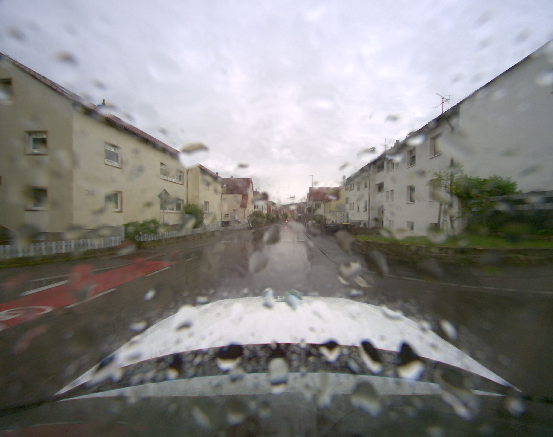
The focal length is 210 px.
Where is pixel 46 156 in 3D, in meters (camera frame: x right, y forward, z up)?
(-11.93, 10.56, 3.07)

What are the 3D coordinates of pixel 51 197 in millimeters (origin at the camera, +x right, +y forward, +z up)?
(-11680, 10585, 1022)

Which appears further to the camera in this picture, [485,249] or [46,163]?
[46,163]

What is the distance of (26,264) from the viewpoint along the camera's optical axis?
6221mm

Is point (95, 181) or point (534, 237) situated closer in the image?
point (534, 237)

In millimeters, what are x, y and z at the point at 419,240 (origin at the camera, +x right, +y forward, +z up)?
(4848, 7208, -808)

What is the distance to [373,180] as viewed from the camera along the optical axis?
858 inches

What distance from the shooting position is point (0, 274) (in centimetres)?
585

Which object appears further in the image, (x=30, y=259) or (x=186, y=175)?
(x=186, y=175)

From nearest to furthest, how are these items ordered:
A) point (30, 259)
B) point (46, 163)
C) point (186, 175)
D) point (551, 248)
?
point (551, 248) → point (30, 259) → point (46, 163) → point (186, 175)

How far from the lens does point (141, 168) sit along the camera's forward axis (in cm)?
1523

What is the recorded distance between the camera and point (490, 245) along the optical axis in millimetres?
5996

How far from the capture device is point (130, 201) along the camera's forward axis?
14.2 metres

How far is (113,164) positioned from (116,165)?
15 centimetres

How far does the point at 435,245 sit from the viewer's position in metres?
6.19

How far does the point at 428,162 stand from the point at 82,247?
18.2 m

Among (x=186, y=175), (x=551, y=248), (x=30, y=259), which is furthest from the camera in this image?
(x=186, y=175)

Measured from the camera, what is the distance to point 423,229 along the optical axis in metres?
13.8

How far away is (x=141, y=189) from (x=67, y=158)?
4.85 metres

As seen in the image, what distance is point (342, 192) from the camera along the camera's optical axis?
4044 cm

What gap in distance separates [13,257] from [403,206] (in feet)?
66.9

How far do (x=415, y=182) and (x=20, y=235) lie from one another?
23.7 m

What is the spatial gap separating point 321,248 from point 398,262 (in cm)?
446
